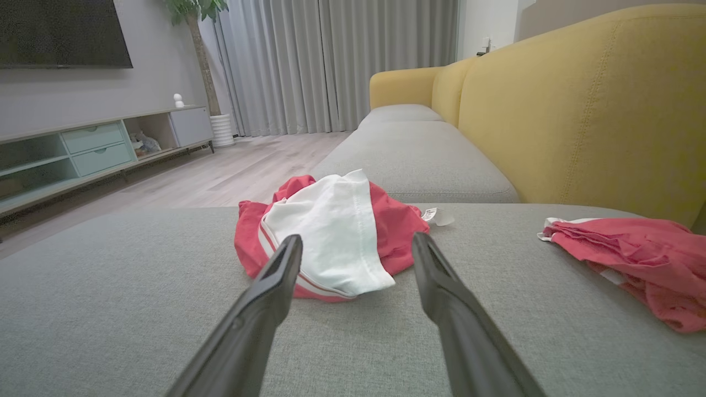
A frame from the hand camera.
What's the z-distance of the surface at (557,375) from the camera (m)? Leave out the unit.

0.18

At what distance from the camera does the surface at (273,112) appear (m)? Leave out the unit.

3.69

Checking: how far is the surface at (207,177) from my camera right now (m)? Leave out the unit.

2.10

Can you tell how far the surface at (466,347) is from the camera (m)? Leave out the unit.

0.07

